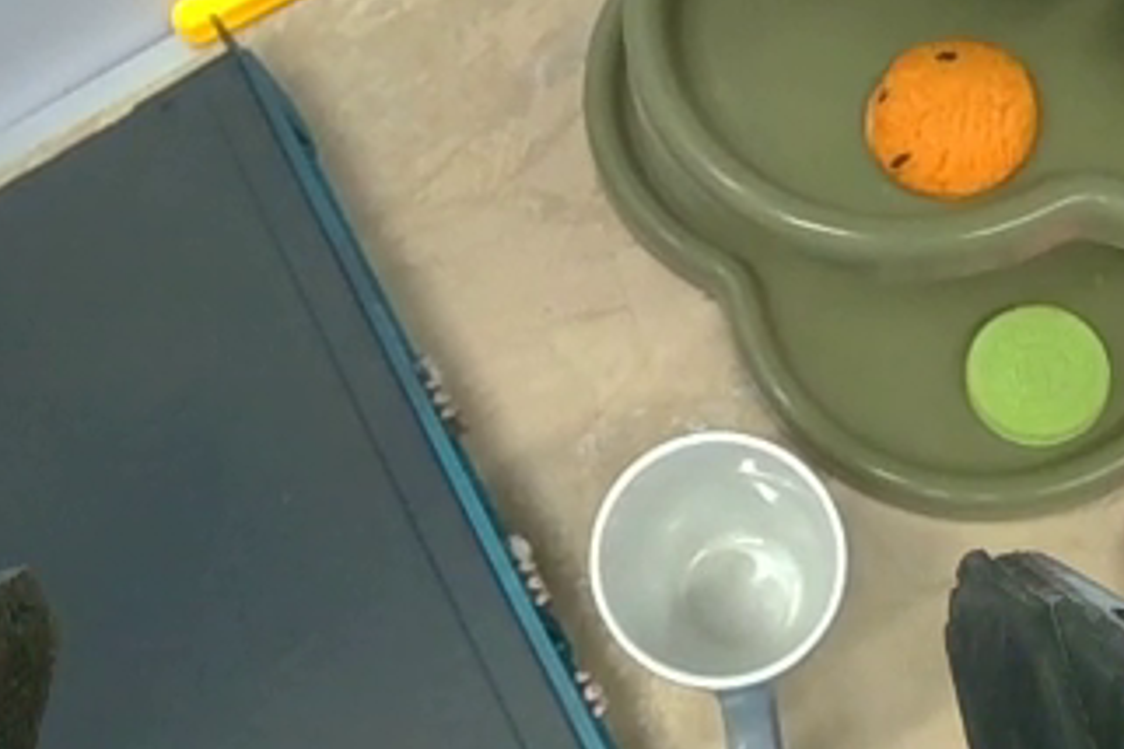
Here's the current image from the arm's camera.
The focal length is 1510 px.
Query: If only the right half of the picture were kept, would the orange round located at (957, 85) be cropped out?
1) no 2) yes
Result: 1
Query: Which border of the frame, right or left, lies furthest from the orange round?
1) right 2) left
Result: 2
